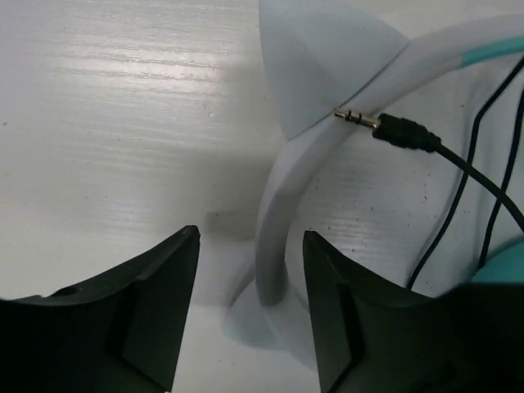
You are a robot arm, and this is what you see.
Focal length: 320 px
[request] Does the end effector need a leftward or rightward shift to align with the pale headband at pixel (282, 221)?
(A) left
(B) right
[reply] B
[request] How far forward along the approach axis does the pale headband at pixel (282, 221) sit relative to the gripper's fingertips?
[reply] 0.6 cm.
